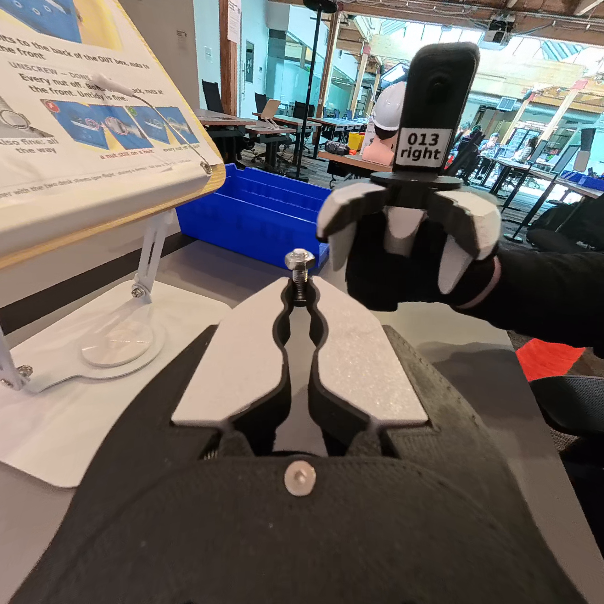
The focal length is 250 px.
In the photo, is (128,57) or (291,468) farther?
(128,57)

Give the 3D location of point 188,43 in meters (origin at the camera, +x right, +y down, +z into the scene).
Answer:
(-2.182, -4.967, 4.877)

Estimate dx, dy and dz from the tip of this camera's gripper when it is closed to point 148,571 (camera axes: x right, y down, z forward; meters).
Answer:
(-0.023, 0.051, -0.104)

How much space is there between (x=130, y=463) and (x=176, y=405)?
14mm

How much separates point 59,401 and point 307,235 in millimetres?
339

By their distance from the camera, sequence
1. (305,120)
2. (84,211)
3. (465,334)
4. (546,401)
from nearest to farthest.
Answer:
(84,211) < (546,401) < (465,334) < (305,120)

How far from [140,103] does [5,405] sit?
0.924ft

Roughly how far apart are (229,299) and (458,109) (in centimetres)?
31.8

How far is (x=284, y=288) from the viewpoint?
4.55 inches

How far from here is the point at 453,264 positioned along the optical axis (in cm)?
16.4

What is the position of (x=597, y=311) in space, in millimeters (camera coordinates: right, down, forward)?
(326, 10, 280)

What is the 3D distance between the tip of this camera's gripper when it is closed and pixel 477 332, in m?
0.384

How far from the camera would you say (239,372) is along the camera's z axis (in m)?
0.075

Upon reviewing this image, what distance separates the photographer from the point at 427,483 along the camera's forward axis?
0.048 meters

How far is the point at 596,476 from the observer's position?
0.273m

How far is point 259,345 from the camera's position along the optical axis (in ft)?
0.278

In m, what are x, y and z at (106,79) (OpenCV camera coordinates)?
(-0.149, -0.170, 0.193)

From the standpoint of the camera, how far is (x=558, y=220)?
2.977m

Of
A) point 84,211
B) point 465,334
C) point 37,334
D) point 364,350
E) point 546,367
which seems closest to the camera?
point 364,350

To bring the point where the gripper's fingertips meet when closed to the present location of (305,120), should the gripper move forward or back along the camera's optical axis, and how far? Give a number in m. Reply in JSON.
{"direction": "forward", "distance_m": 3.228}

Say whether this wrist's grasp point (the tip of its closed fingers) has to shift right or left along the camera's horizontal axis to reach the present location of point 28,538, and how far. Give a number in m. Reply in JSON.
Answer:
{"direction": "left", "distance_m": 0.171}

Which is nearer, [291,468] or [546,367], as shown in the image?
[291,468]

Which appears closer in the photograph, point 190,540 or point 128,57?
point 190,540

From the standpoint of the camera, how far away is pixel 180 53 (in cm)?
496.8

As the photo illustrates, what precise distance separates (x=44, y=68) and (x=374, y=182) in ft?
0.786

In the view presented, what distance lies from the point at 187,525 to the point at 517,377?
429mm

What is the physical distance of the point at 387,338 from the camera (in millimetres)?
88
